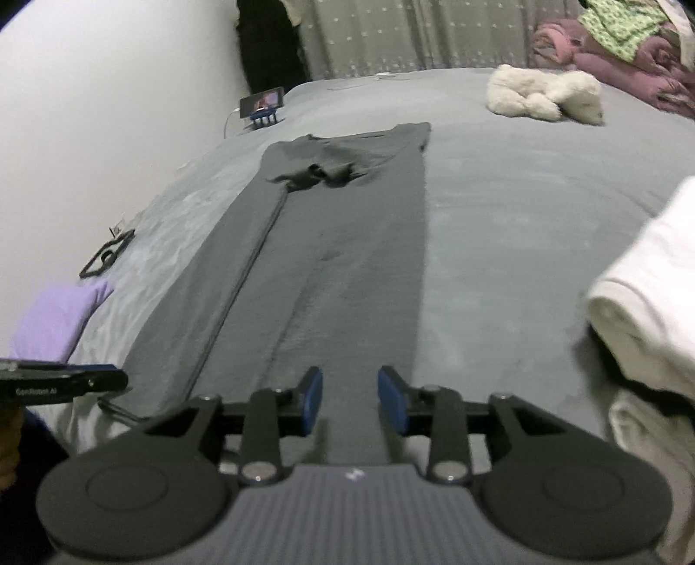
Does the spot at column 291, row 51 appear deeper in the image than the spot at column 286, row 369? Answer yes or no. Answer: Yes.
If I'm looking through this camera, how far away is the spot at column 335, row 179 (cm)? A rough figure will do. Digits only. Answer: 41
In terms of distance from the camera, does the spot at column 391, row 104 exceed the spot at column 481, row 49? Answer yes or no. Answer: No.
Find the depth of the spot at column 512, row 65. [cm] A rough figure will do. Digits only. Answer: 177
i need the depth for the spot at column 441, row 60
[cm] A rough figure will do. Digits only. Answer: 185
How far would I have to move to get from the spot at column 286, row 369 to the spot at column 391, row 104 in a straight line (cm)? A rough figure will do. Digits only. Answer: 80
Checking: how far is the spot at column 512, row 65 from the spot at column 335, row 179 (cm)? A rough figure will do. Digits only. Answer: 244
